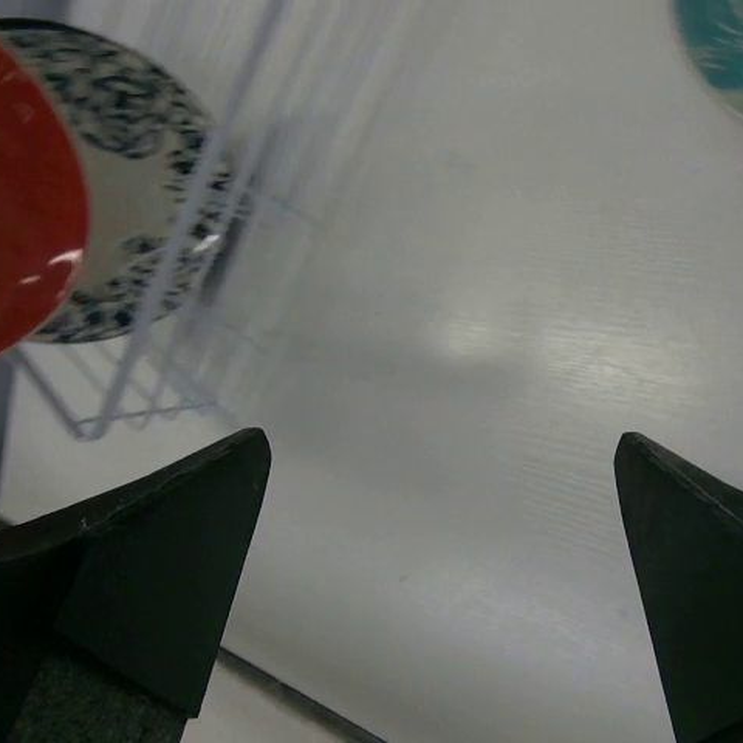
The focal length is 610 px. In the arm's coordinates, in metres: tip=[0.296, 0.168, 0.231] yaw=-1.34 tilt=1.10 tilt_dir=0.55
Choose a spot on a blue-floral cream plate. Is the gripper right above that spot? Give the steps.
Blue-floral cream plate: at (136, 124)
Spot straight below the gripper: (660, 450)
Gap right in the picture: about -0.315 m
Gap up in the picture: about 0.220 m
Picture right, in the arm's axes = (cos(yaw), sin(yaw)) = (cos(-1.34), sin(-1.34)) = (0.229, -0.973)
Picture up, in the arm's axes = (-sin(yaw), cos(yaw)) = (0.973, 0.229)
Move = gap right * picture right + gap up * picture up = -0.315 * (0.229, -0.973) + 0.220 * (0.973, 0.229) = (0.142, 0.357) m
Goal = tip + move = (0.296, 0.168) + (0.142, 0.357) = (0.438, 0.525) m
Distance to move = sqrt(0.142^2 + 0.357^2) = 0.384 m
Lined up (within 0.02 m)? 0.384 >= 0.02, so no
